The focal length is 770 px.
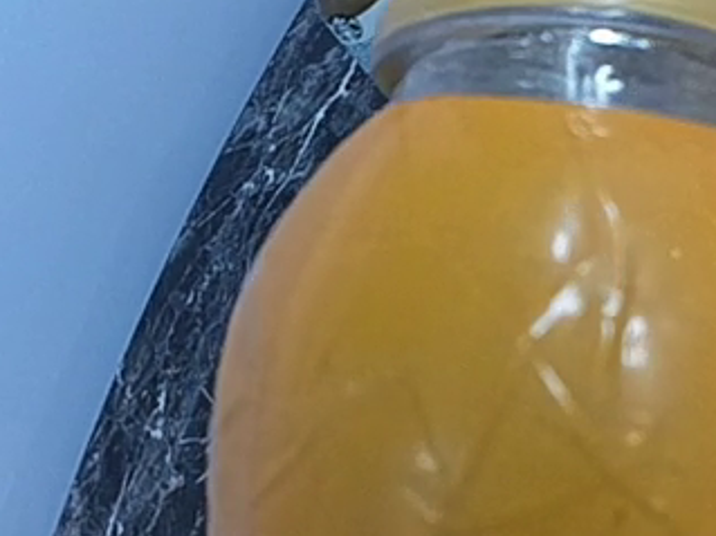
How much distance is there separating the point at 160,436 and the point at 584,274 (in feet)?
1.815

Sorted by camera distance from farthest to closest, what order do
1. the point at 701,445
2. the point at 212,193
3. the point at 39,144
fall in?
the point at 212,193, the point at 39,144, the point at 701,445

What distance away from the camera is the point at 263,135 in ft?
2.395

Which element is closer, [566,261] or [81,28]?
[566,261]

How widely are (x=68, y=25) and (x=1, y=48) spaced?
77 mm

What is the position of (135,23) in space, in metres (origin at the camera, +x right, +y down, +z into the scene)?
(-0.230, -0.247, 0.739)

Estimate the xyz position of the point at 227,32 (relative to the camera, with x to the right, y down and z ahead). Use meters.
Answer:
(-0.150, -0.262, 0.830)

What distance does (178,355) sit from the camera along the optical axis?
60.5 cm

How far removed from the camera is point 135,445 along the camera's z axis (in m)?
0.576

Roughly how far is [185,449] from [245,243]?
0.597 feet

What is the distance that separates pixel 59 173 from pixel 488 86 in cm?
67.5

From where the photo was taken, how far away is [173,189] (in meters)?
0.760

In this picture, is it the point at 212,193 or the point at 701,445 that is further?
the point at 212,193

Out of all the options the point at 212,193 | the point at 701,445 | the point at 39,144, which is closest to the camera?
the point at 701,445

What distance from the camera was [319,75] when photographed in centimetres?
73.5

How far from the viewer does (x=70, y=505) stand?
0.589 m

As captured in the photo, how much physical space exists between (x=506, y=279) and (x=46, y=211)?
67.1 centimetres

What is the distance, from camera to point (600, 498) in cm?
4.4

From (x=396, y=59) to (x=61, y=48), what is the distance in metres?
0.697

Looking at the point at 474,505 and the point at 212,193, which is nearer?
the point at 474,505

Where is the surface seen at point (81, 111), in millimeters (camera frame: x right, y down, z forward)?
(-261, -147, 686)

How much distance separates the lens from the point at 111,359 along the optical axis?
0.687 meters

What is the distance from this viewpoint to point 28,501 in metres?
0.604
